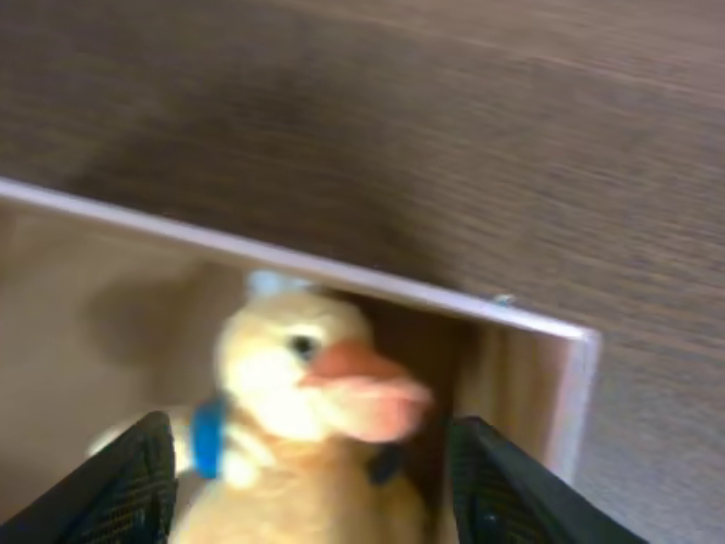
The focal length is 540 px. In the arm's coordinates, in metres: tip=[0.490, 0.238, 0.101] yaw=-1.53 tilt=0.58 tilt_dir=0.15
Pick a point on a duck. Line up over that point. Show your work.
Duck: pixel (290, 396)
Spot straight below the gripper: (329, 401)
Gap right in the picture ~ -0.011 m
Gap up in the picture ~ 0.000 m
Picture right, in the arm's axes = (cos(yaw), sin(yaw)) = (cos(-1.53), sin(-1.53)) = (0.041, -0.999)
Picture up, in the arm's axes = (-sin(yaw), cos(yaw)) = (0.999, 0.041)
Move = gap right * picture right + gap up * picture up = -0.011 * (0.041, -0.999) + 0.000 * (0.999, 0.041) = (0.000, 0.011) m
Goal = tip + move = (0.490, 0.238) + (0.000, 0.011) = (0.490, 0.249) m
Length of the move = sqrt(0.000**2 + 0.011**2) = 0.011 m
Lined up before moving (within 0.02 m)? 0.011 < 0.02, so yes
